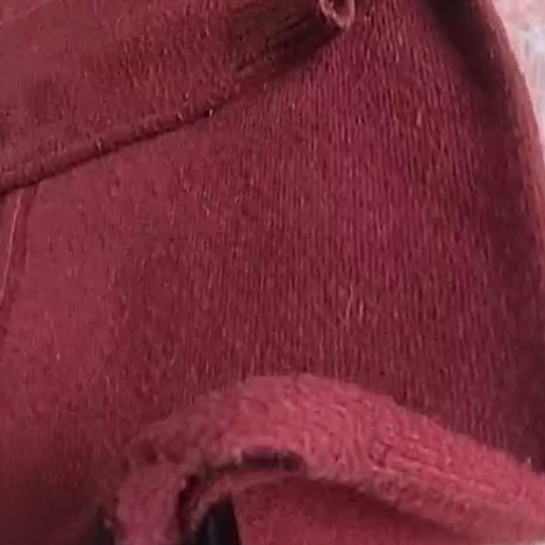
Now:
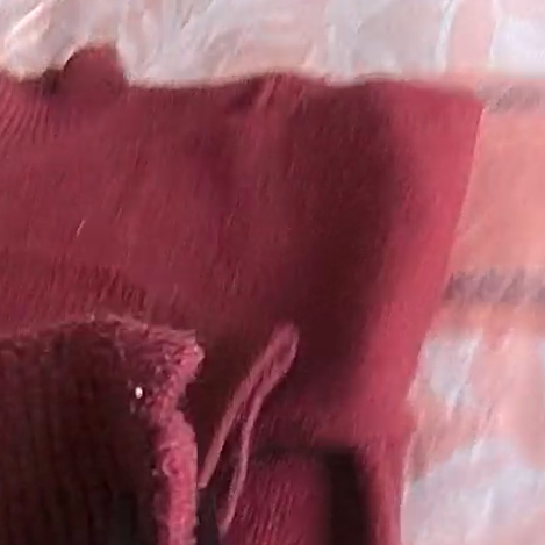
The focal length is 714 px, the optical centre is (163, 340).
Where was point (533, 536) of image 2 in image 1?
out of view
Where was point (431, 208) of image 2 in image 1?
out of view
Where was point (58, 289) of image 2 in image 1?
out of view
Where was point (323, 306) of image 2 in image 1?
out of view
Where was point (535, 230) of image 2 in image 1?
out of view
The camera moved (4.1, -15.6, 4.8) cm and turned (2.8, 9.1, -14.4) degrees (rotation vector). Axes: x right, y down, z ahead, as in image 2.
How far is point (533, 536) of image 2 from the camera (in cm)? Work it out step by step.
Same point in image 1: out of view, so can't triangulate
Depth by eye ≈ 19.9 cm
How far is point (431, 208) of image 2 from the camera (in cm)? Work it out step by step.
Same point in image 1: out of view, so can't triangulate
Depth by eye ≈ 24.7 cm
